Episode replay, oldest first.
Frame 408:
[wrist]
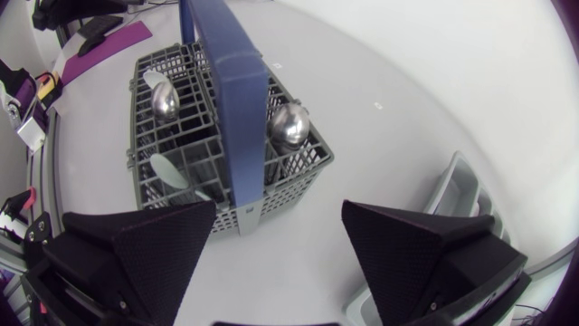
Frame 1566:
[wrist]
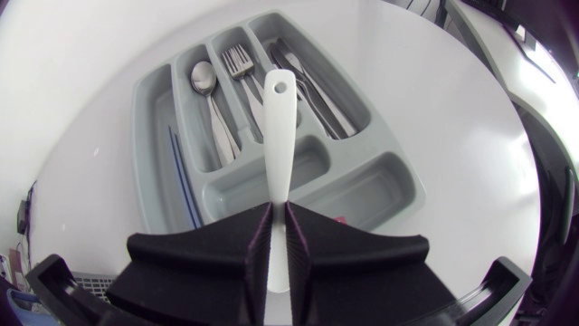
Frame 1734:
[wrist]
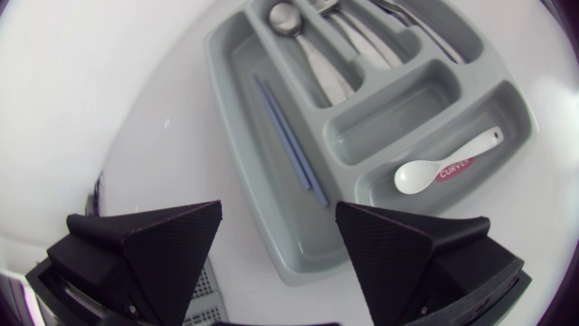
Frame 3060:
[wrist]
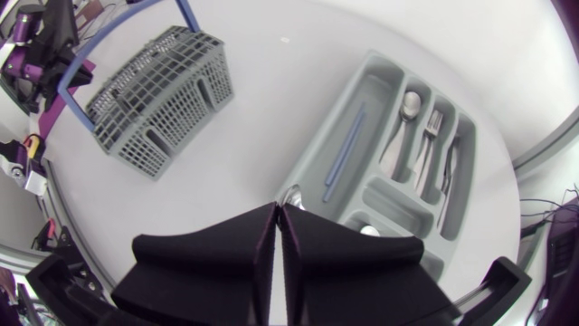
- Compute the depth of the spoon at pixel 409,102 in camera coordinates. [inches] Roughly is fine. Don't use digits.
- Thirteen inches
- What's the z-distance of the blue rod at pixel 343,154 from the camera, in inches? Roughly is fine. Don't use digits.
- Twelve inches
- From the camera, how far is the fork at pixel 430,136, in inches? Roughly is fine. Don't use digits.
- Thirteen inches
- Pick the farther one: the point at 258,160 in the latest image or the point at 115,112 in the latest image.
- The point at 258,160 in the latest image
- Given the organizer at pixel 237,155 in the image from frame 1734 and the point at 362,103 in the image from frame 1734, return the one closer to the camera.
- The point at 362,103 in the image from frame 1734
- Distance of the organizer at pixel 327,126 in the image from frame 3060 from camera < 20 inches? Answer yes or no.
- Yes
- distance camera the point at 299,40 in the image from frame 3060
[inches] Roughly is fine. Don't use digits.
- Seventeen inches
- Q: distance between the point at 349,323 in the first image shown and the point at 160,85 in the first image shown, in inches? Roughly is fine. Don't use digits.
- Thirteen inches
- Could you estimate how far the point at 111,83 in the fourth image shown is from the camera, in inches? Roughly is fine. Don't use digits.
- Nine inches
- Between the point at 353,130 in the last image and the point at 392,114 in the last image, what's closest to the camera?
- The point at 392,114 in the last image
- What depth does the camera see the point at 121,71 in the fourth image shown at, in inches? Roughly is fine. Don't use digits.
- Nine inches
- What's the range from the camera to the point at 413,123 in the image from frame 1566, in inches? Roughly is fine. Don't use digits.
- Nine inches
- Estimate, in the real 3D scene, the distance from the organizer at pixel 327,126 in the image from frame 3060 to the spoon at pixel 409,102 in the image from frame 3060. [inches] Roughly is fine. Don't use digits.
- Eight inches
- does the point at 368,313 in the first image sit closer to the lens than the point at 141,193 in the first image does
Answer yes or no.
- No
